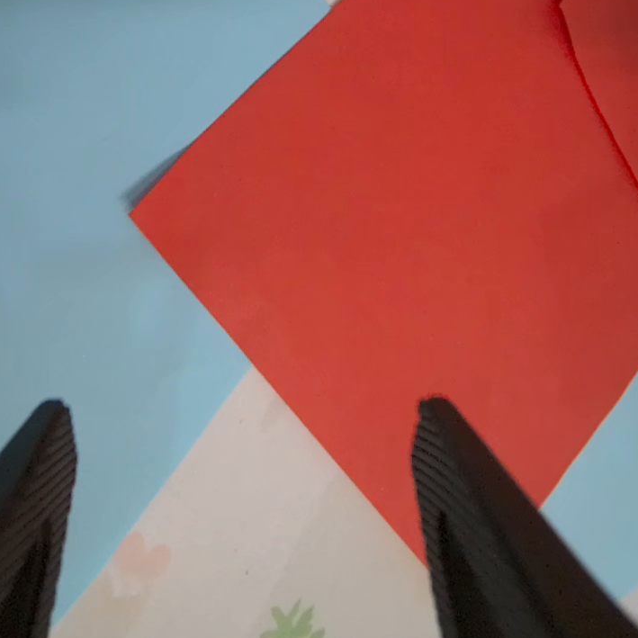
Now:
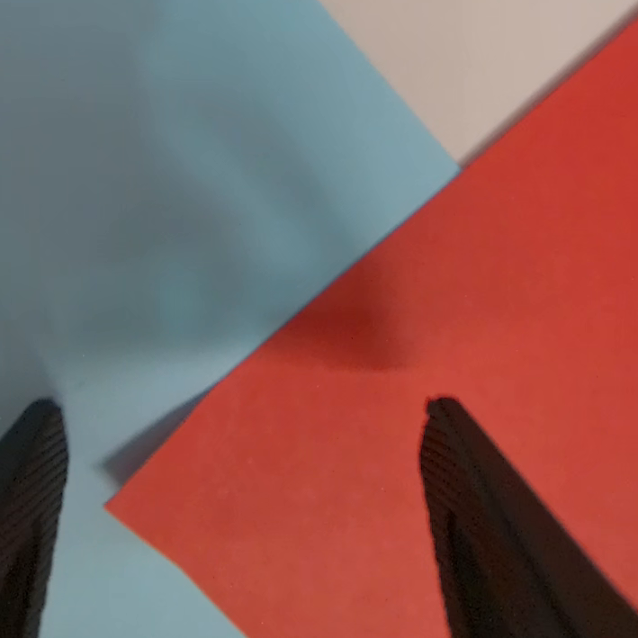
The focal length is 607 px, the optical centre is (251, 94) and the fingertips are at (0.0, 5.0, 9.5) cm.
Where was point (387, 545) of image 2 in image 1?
[301, 255]
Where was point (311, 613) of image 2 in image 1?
[255, 301]
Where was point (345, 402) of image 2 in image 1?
[273, 157]
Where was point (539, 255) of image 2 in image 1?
[381, 63]
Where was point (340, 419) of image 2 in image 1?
[270, 169]
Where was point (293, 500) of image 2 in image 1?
[242, 222]
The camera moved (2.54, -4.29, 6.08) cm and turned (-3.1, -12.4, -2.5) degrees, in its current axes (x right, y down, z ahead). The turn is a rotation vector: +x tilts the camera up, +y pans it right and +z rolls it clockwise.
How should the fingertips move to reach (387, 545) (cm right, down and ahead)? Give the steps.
Same point in image 1: (301, 255)
Lens distortion: small
Without the rotation = (301, 255) rotated by (3.1, 12.4, 2.5) degrees = (430, 231)
Parallax in y = 231 − 545 = -314 px
Pixels from centre = 231 − 94 = 137 px
Depth = (focal length × move down − pixels from centre × move ahead) ÷ parallax = (607 × (-4.29) − 137 × 6.08) ÷ (-314) = (-2604.03 − 832.96) ÷ (-314) = -3436.99 ÷ (-314) = 10.9 cm
Right of the camera ≈ 2.4 cm
Down from the camera ≈ 7.6 cm
Offset = (right, down, depth) − fingertips = (2.4, 7.6, 10.9) − (0.0, 5.0, 9.5) = (2.4, 2.6, 1.4) cm
If I closed now, would that point be between the fingertips? no
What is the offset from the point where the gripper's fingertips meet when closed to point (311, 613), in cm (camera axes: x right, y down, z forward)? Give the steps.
Same point in image 1: (255, 301)
Lens distortion: small
Without the rotation = (255, 301) rotated by (3.1, 12.4, 2.5) degrees = (379, 272)
Parallax in y = 272 − 613 = -341 px
Pixels from centre = 272 − 94 = 178 px
Depth = (focal length × move down − pixels from centre × move ahead) ÷ parallax = (607 × (-4.29) − 178 × 6.08) ÷ (-341) = (-2604.03 − 1082.24) ÷ (-341) = -3686.27 ÷ (-341) = 10.8 cm
Right of the camera ≈ 1.1 cm
Down from the camera ≈ 8.7 cm
Offset = (right, down, depth) − fingertips = (1.1, 8.7, 10.8) − (0.0, 5.0, 9.5) = (1.1, 3.7, 1.3) cm
If I closed now, would that point be between the fingertips? no
